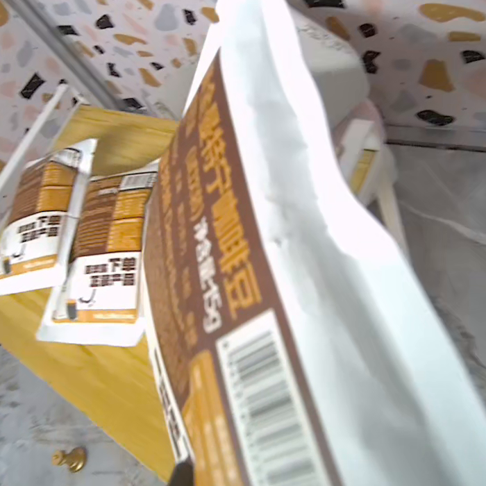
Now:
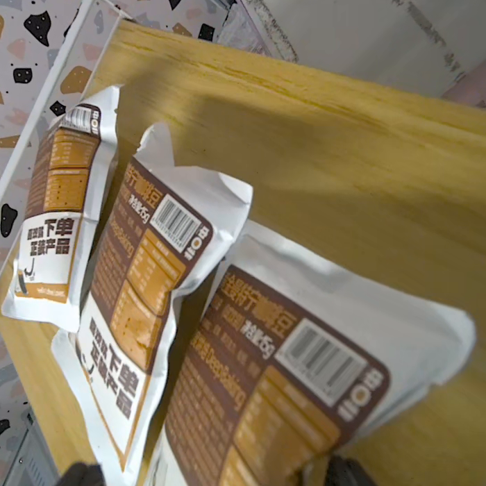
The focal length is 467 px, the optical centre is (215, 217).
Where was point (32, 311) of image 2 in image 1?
[15, 285]
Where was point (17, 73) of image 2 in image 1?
out of view
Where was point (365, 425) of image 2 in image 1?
moved
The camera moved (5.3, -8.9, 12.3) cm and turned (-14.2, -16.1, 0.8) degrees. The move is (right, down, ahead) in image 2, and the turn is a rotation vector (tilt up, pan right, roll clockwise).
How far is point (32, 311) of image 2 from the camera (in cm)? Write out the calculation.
Same point in image 1: (15, 285)
Lens distortion: small, but non-square pixels can throw off triangulation
Estimated depth: about 24.1 cm
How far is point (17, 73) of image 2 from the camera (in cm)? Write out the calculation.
Same point in image 1: out of view, so can't triangulate
Estimated depth: about 68.2 cm
